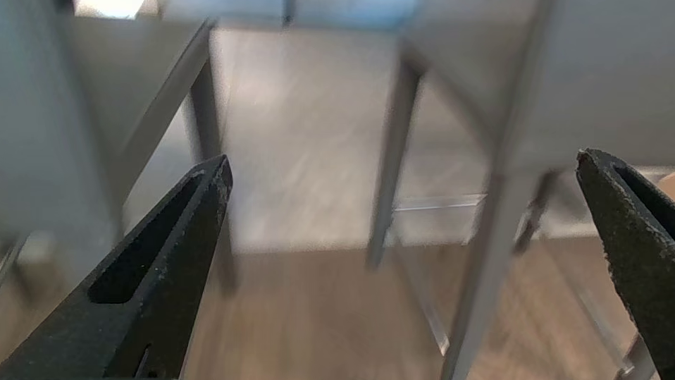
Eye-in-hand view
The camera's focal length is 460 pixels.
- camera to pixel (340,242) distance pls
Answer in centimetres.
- Around 110.5 centimetres
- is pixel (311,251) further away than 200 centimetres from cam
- No
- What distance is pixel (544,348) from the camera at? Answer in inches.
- Around 34.8 inches
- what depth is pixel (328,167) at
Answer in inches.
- Around 53.5 inches
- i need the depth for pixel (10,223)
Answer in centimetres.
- Around 30.6 centimetres
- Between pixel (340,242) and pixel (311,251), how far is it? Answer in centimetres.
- Around 7.6 centimetres
